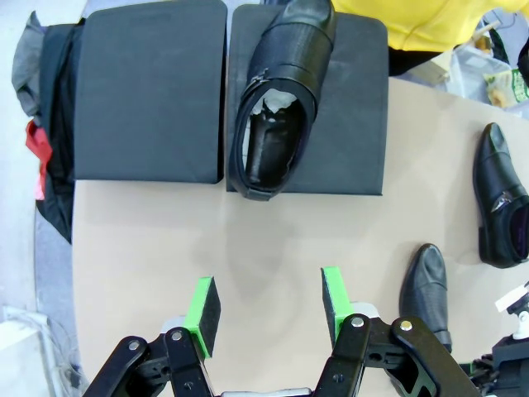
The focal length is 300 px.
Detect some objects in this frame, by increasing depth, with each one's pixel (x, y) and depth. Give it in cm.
- black leather shoe: [276, 114], 34.2 cm
- black leather shoe: [502, 201], 40.4 cm
- black leather shoe: [423, 295], 40.9 cm
- black cloth: [61, 48], 57.9 cm
- red cloth: [36, 141], 72.7 cm
- snack bag: [505, 89], 130.6 cm

